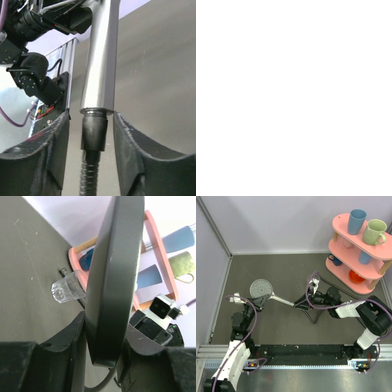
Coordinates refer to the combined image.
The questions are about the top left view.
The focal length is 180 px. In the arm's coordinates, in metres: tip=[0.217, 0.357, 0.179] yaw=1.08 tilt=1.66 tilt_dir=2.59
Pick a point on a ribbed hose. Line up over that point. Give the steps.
Ribbed hose: pixel (88, 176)
Where the gripper would land: (92, 116)
Gap right in the image ~ -0.010 m
Gap up in the image ~ -0.044 m
Image right, in the arm's axes = (cos(yaw), sin(yaw)) = (cos(1.08), sin(1.08)) = (0.471, 0.882)
Image up, in the arm's axes = (-sin(yaw), cos(yaw)) = (-0.882, 0.471)
Move = gap right * image right + gap up * image up = -0.010 * (0.471, 0.882) + (-0.044) * (-0.882, 0.471) = (0.034, -0.030) m
Goal = tip + move = (0.217, 0.357) + (0.034, -0.030) = (0.251, 0.327) m
Distance to move = sqrt(0.034**2 + (-0.030)**2) = 0.045 m
Lined up to begin with (within 0.02 m)? 0.045 >= 0.02, so no
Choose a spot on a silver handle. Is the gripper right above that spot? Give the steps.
Silver handle: pixel (101, 63)
Where the gripper would land: (92, 116)
Gap right in the image ~ 0.020 m
Gap up in the image ~ 0.040 m
Image right, in the arm's axes = (cos(yaw), sin(yaw)) = (cos(1.08), sin(1.08)) = (0.471, 0.882)
Image up, in the arm's axes = (-sin(yaw), cos(yaw)) = (-0.882, 0.471)
Move = gap right * image right + gap up * image up = 0.020 * (0.471, 0.882) + 0.040 * (-0.882, 0.471) = (-0.026, 0.036) m
Goal = tip + move = (0.217, 0.357) + (-0.026, 0.036) = (0.191, 0.393) m
Distance to move = sqrt((-0.026)**2 + 0.036**2) = 0.044 m
Lined up (within 0.02 m)? 0.044 >= 0.02, so no
